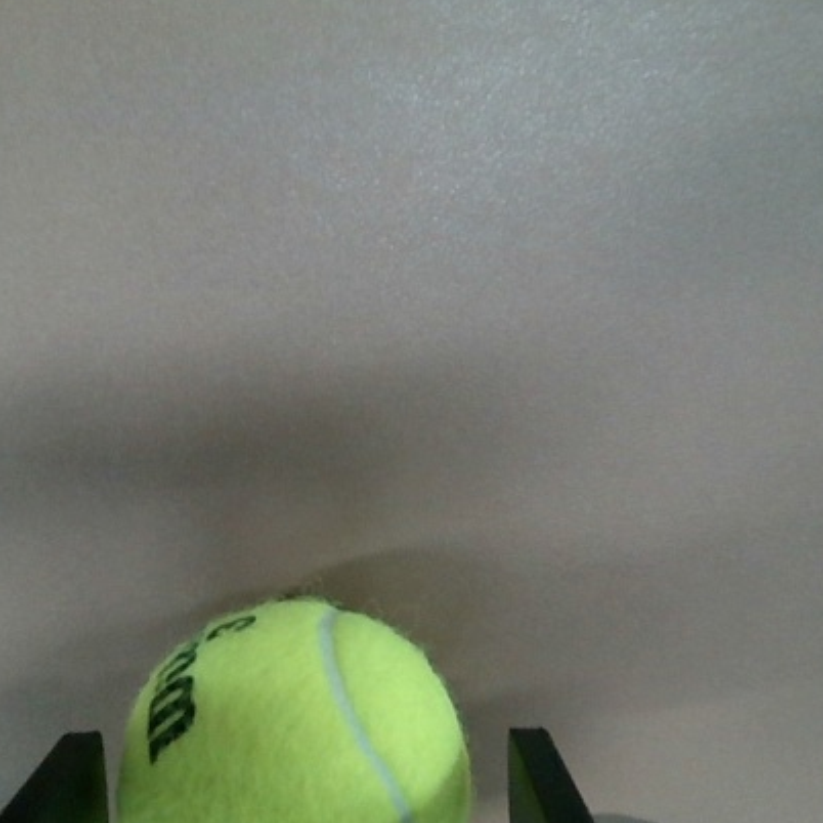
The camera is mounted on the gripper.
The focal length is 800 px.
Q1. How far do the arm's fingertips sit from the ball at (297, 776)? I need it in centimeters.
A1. 4.1

